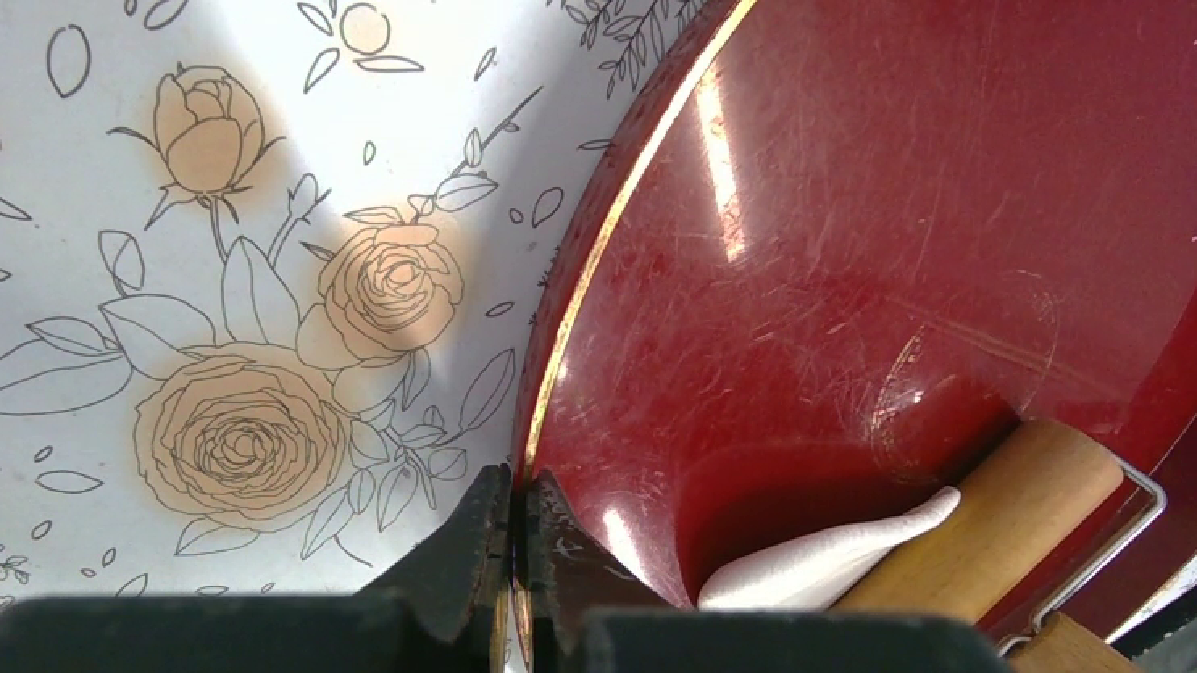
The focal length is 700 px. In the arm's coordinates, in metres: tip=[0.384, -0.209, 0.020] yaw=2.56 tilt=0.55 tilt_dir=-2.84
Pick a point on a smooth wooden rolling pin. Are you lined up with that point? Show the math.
Smooth wooden rolling pin: at (1047, 478)
Going straight down, the gripper lands at: (499, 456)
Gap right in the picture: about 0.156 m
Gap up in the picture: about -0.027 m
Picture right, in the arm's axes = (cos(yaw), sin(yaw)) = (cos(2.56), sin(2.56)) = (-0.836, 0.549)
Picture up, in the arm's axes = (-sin(yaw), cos(yaw)) = (-0.549, -0.836)
Move = gap right * picture right + gap up * picture up = 0.156 * (-0.836, 0.549) + (-0.027) * (-0.549, -0.836) = (-0.116, 0.108) m
Goal = tip + move = (0.384, -0.209) + (-0.116, 0.108) = (0.268, -0.101) m
Length of the move = sqrt((-0.116)^2 + 0.108^2) = 0.158 m
Lined up (within 0.02 m)? 0.158 >= 0.02, so no
